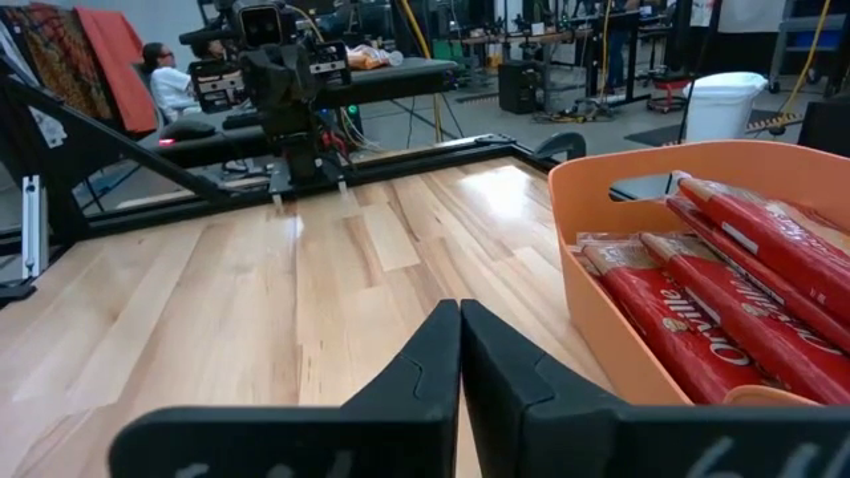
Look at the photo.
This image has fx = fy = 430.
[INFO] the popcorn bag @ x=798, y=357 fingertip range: 17 centimeters
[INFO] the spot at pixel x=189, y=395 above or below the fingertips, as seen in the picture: below
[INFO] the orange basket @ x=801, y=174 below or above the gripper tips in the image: above
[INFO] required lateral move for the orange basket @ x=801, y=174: right
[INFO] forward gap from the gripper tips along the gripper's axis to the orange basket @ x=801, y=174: 21 centimeters
